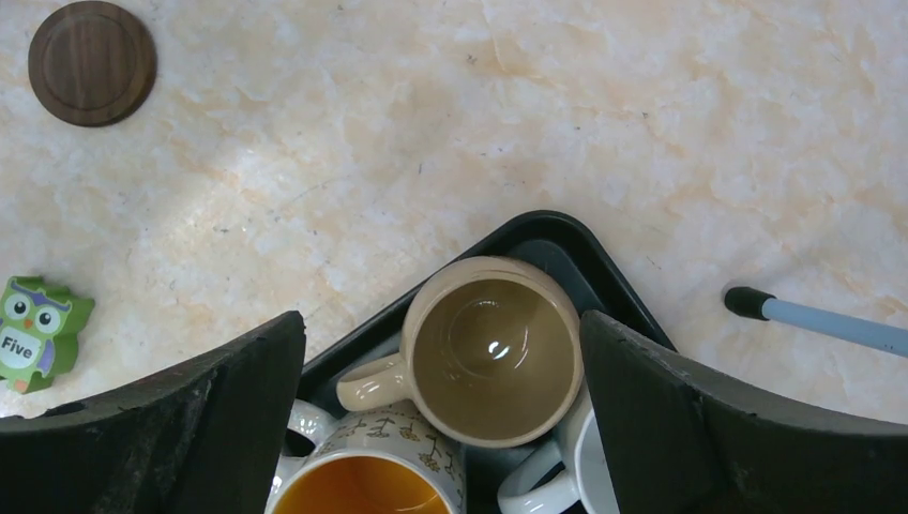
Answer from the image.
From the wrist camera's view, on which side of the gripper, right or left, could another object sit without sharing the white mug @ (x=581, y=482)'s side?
left

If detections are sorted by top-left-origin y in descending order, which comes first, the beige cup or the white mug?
the white mug

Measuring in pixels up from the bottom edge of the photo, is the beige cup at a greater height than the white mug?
yes

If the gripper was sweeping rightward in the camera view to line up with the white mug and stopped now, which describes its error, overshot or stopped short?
stopped short

